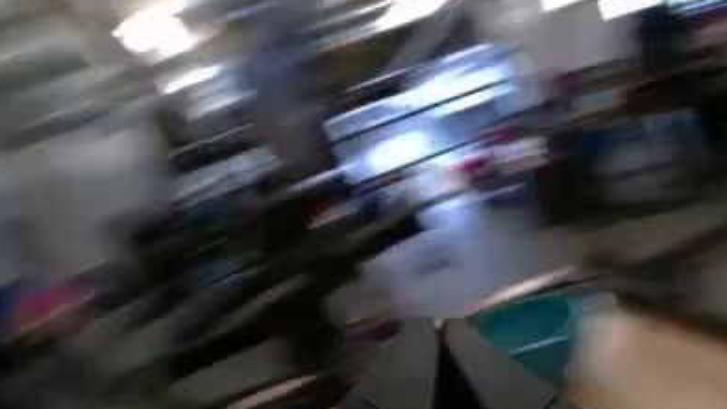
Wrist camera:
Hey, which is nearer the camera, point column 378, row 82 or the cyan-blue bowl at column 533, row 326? The cyan-blue bowl at column 533, row 326.
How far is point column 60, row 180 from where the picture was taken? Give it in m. 3.48 m.
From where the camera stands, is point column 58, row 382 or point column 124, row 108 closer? Point column 58, row 382.
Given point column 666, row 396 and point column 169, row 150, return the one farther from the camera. Point column 169, row 150.
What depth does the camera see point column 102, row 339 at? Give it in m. 2.93 m.
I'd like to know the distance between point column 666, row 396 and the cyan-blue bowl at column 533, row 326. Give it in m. 0.17 m.
